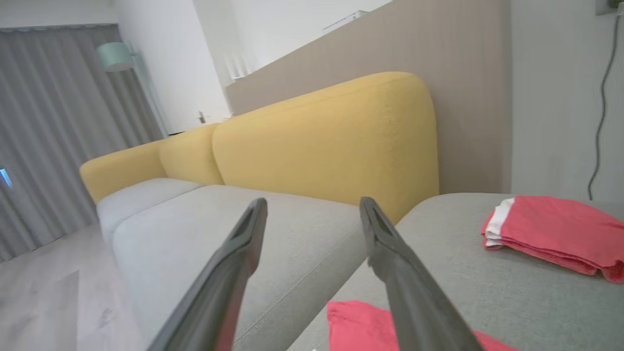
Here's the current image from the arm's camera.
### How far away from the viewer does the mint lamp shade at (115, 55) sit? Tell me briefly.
2191 mm from the camera.

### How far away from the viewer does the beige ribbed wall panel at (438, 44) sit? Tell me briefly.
694 mm from the camera.

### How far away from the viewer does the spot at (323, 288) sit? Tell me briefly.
465 mm from the camera.

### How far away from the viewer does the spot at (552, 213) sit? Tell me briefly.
338 mm from the camera.

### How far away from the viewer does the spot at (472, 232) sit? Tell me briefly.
398 mm from the camera.

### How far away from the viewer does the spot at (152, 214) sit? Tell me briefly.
1010 mm from the camera.

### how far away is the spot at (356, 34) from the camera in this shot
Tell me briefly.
Estimated at 852 mm.

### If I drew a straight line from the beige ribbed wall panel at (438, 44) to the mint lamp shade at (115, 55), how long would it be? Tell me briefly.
I get 2835 mm.

